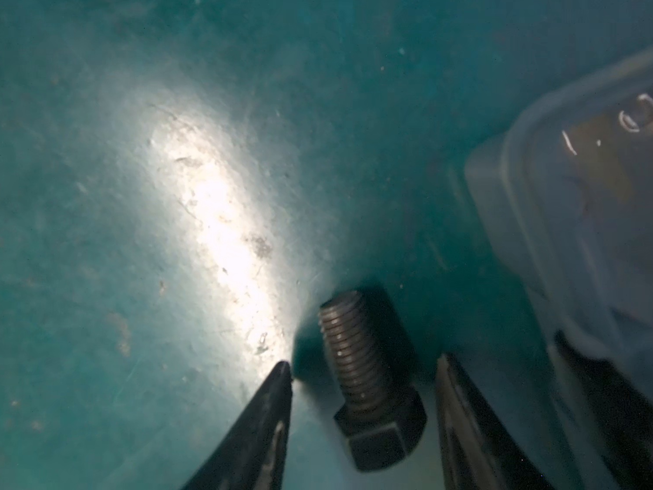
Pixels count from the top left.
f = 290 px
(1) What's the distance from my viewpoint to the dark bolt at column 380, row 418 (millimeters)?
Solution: 83
